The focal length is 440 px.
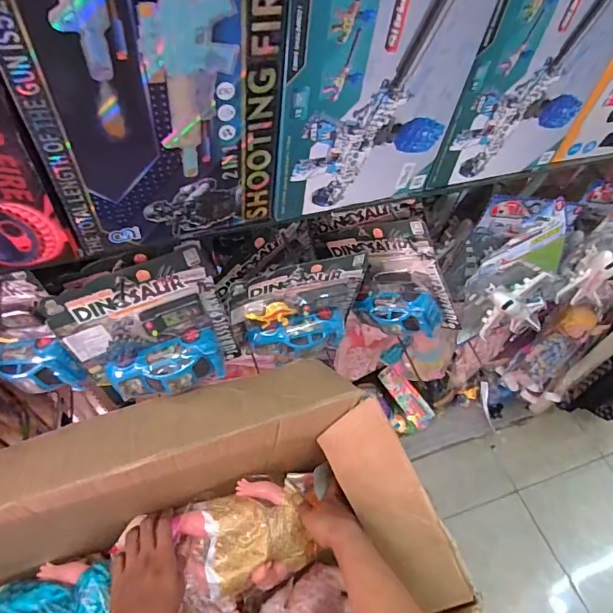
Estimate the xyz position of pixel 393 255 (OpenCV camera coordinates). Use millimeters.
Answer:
(132, -77, 661)

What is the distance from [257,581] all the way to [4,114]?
626 mm

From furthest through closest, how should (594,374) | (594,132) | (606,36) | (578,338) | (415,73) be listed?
(594,374) > (578,338) > (594,132) > (606,36) > (415,73)

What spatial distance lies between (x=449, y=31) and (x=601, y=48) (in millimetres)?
196

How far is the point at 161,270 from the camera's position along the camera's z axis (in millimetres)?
536

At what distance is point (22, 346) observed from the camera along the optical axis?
22.49 inches

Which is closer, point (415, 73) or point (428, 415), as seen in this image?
point (415, 73)

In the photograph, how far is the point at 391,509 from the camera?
0.587m

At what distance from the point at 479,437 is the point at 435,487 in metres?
0.241

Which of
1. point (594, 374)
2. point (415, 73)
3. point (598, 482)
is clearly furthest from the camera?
point (598, 482)

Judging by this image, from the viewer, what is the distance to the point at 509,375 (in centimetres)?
134.0

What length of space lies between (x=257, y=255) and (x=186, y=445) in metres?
0.269

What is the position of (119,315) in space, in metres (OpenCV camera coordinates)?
(-0.237, 0.011, 0.553)

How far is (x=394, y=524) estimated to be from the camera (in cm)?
58.3

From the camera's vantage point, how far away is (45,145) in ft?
1.000

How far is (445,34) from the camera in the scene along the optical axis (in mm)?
357

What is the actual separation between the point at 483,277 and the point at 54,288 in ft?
1.989

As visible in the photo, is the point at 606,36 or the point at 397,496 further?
the point at 397,496

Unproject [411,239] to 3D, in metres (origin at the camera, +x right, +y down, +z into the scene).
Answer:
(0.149, -0.096, 0.623)

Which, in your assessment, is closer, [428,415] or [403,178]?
[403,178]

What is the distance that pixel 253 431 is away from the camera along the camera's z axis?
1.901 ft

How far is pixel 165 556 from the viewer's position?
571mm

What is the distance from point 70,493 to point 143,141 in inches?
15.77
